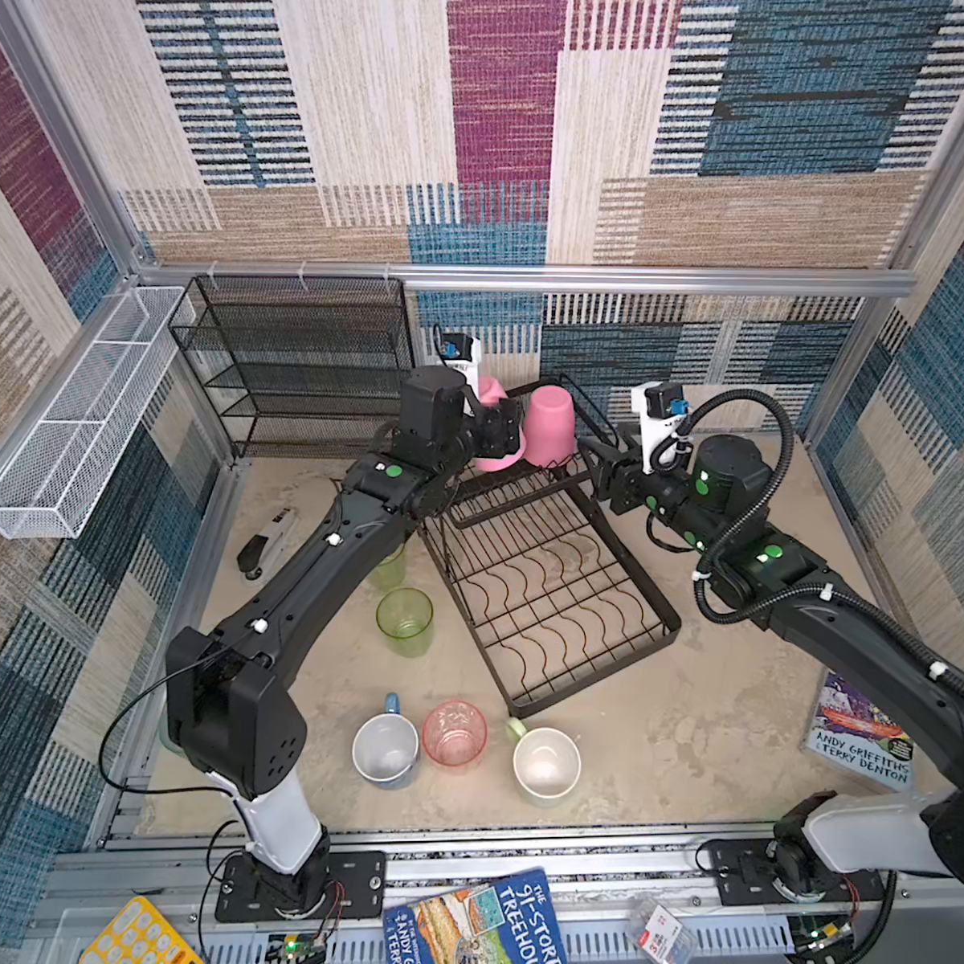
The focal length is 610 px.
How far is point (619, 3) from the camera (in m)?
0.71
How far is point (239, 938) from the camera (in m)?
0.72
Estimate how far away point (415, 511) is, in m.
0.59
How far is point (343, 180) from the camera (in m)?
0.86
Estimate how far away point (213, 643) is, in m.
0.46
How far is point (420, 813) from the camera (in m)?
0.81
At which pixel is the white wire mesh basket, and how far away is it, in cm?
(67, 451), 75.1 cm
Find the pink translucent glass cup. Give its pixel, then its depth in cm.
(455, 732), 86.2 cm
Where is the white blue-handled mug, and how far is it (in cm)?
(385, 745), 82.9 cm
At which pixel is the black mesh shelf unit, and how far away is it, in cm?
(234, 329), 104.9 cm
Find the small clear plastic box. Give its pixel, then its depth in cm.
(657, 931), 70.0 cm
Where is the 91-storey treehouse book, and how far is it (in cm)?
(504, 920), 70.3 cm
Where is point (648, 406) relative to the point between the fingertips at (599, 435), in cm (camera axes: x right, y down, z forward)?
3.1, -1.8, -11.4
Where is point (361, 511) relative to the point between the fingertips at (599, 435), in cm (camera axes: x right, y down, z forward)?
-24.9, 9.0, -18.7
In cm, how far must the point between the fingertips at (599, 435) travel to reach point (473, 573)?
37.6
